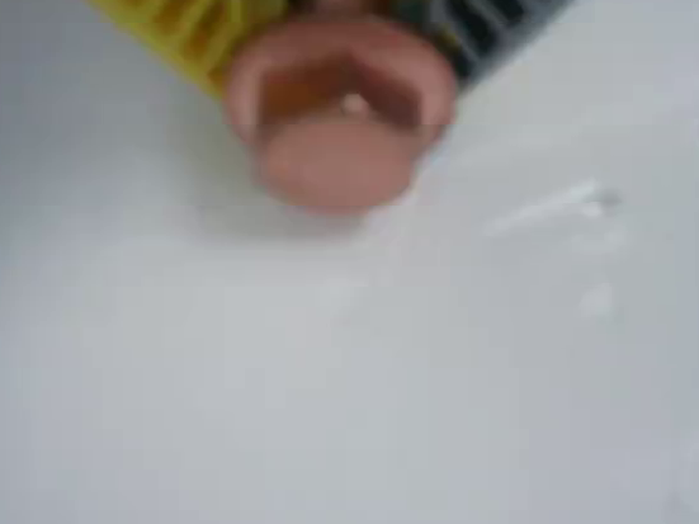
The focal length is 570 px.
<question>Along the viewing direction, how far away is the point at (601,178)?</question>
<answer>13.5 centimeters.</answer>
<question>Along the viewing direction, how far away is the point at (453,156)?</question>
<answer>13.2 centimeters.</answer>
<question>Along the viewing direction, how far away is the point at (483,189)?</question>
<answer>13.4 centimeters.</answer>
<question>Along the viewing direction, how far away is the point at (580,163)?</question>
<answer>13.3 centimeters.</answer>
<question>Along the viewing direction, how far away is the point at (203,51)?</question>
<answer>8.2 centimeters.</answer>
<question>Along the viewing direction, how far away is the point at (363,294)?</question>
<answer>14.2 centimeters.</answer>
